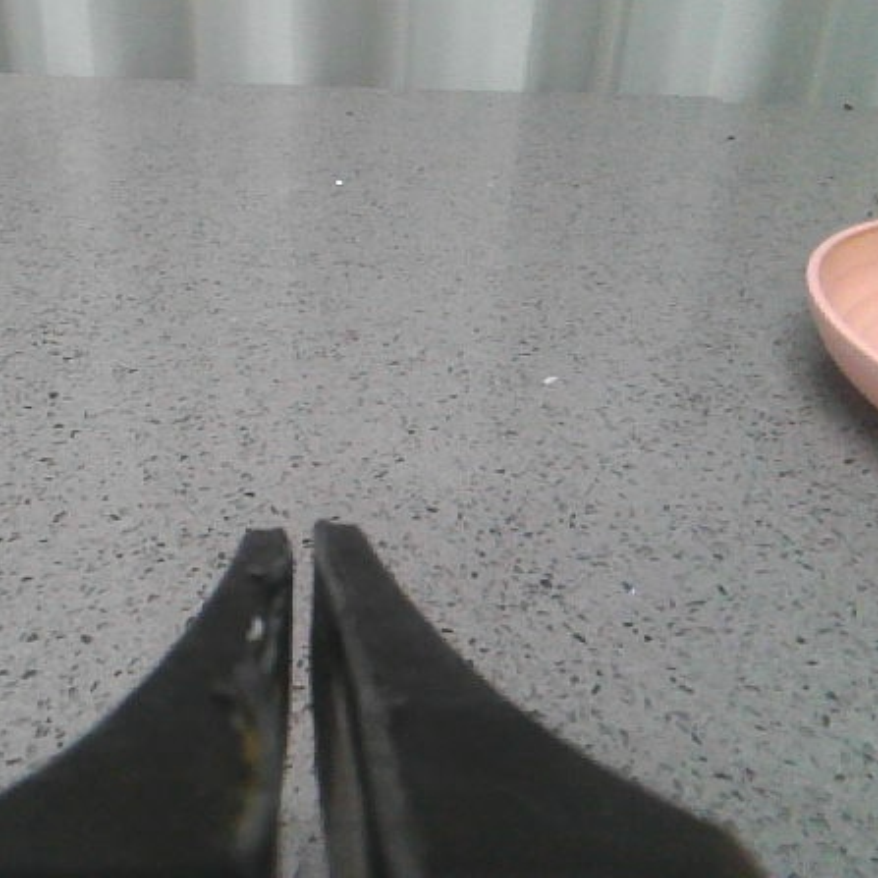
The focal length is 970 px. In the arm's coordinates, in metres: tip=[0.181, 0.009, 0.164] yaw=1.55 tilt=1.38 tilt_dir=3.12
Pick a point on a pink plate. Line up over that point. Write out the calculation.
Pink plate: pixel (869, 274)
Where the gripper would land: below the picture
Offset right in the picture: about 0.199 m
Offset up in the picture: about 0.222 m
Picture right, in the arm's axes = (cos(yaw), sin(yaw)) = (cos(1.55), sin(1.55)) = (0.021, 1.000)
Picture up, in the arm's axes = (-sin(yaw), cos(yaw)) = (-1.000, 0.021)
Move = offset right * picture right + offset up * picture up = 0.199 * (0.021, 1.000) + 0.222 * (-1.000, 0.021) = (-0.218, 0.204) m
New position = tip + move = (0.181, 0.009) + (-0.218, 0.204) = (-0.037, 0.213) m
Length of the move = sqrt((-0.218)^2 + 0.204^2) = 0.299 m
Lined up to begin with (within 0.02 m)? 0.299 >= 0.02, so no
